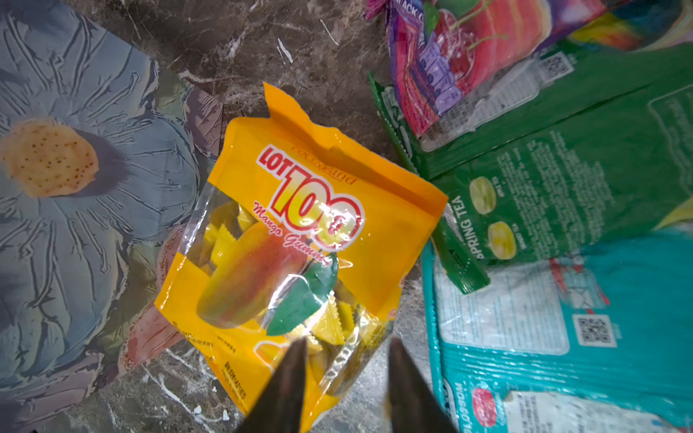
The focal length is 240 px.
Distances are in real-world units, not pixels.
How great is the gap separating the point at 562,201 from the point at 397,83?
105mm

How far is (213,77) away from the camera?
23.9 cm

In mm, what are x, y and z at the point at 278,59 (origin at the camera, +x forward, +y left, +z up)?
(212, 60, 127)

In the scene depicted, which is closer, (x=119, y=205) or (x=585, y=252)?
(x=585, y=252)

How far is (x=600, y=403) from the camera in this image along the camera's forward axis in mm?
104

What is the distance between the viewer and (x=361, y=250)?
0.398ft

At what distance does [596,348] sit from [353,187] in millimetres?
128

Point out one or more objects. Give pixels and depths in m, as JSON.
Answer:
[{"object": "yellow packet", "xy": [300, 232], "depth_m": 0.128}, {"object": "teal packet", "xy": [562, 337], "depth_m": 0.113}]

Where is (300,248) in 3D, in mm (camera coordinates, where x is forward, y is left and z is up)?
(129, 24, -17)

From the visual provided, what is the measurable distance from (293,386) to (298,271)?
0.061 m

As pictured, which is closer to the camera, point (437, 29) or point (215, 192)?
point (437, 29)

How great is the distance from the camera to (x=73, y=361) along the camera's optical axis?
0.482 feet

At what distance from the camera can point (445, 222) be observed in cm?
13.5

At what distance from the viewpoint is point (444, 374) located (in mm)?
143

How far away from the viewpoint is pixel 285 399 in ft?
0.217

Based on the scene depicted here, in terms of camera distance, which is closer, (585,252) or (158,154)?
(585,252)

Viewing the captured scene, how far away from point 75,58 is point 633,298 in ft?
0.984

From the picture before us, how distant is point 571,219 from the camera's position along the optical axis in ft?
0.366
